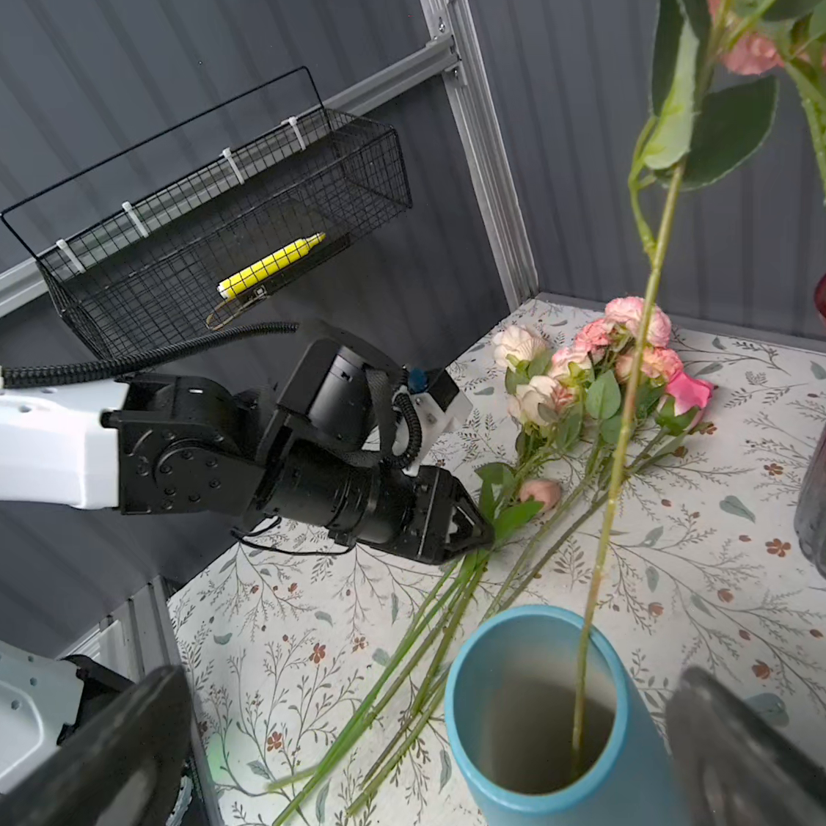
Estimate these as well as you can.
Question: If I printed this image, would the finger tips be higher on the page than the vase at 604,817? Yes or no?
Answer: Yes.

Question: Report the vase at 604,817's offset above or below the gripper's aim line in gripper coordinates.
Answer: Go 9.8 cm down.

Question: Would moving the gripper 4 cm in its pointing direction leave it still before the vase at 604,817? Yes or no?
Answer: No.

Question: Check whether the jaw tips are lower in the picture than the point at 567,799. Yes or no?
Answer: No.

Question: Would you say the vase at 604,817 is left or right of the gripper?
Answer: From what I can see, right.

